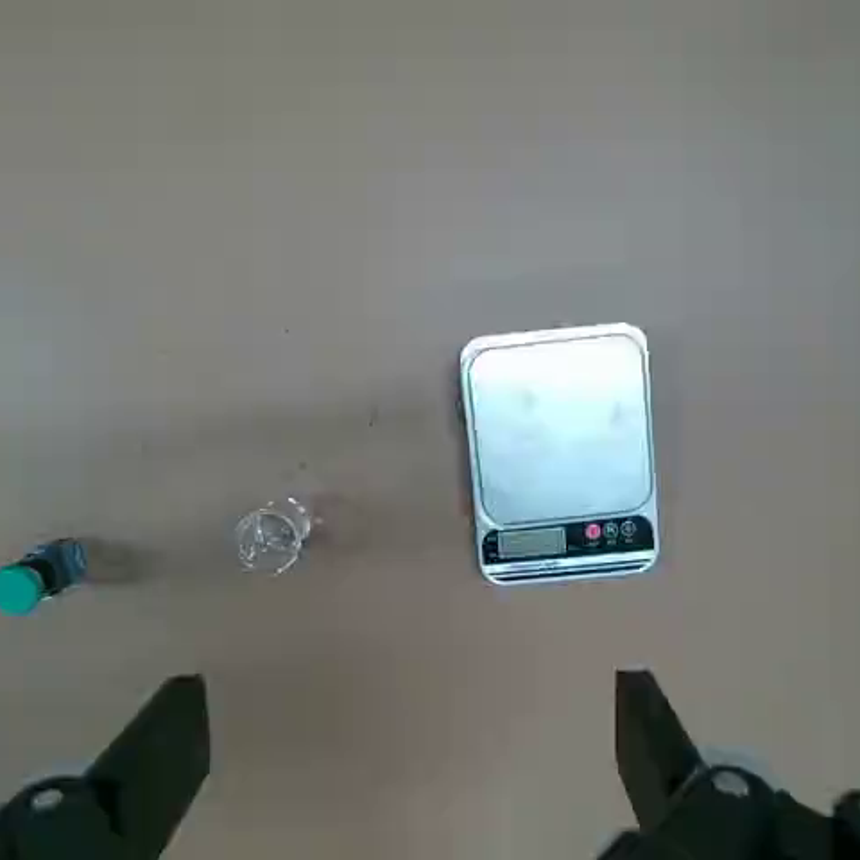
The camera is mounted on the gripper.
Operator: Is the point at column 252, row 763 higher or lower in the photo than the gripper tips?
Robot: lower
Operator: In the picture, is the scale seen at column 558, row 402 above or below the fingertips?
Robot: above
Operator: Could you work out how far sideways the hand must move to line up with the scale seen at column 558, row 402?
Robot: right by 8.6 cm
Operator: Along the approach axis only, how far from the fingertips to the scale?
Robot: approximately 38.5 cm
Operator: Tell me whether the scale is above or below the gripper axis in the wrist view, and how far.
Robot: up by 3.4 cm
